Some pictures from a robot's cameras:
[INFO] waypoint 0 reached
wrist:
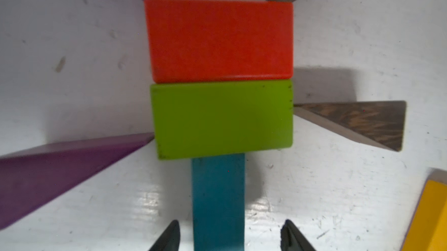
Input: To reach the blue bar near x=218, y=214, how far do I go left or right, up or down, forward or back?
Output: left: 0.007 m, up: 0.007 m, forward: 0.002 m
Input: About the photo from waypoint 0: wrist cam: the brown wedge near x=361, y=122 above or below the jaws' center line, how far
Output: up: 0.053 m
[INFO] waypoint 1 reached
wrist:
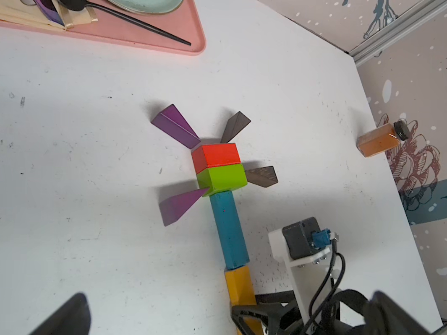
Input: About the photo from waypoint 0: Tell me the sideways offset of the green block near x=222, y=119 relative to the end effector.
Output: left: 0.003 m
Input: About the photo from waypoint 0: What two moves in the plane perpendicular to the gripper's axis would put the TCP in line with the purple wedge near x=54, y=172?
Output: left: 0.067 m, up: 0.046 m
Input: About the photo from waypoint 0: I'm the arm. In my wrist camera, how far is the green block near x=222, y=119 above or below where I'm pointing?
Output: up: 0.059 m
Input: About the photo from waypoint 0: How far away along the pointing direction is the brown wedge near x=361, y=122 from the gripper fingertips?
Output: about 0.015 m
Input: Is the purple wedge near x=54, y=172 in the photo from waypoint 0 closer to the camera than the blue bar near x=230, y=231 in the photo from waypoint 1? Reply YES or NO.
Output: YES
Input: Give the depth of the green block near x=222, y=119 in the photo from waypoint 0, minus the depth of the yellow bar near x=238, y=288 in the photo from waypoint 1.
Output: -0.272 m
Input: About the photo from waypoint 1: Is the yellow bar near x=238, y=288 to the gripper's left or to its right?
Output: right
